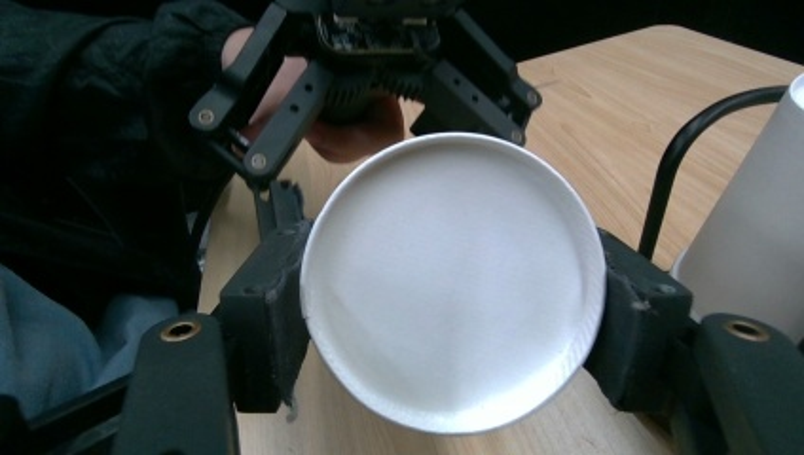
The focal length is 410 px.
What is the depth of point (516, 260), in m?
0.08
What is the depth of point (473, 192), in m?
0.08
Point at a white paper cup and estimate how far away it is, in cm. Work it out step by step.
Pixel: (454, 268)
Edge pixels: (347, 389), (561, 176)
Span in the image = √((561 − 347)² + (389 − 176)²) = 302 px
Actual span ≈ 5.7 cm
Distance from the camera = focal length × actual span ÷ span in the image = 410 × 5.7 ÷ 302 = 7.7 cm
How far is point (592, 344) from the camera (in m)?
0.08
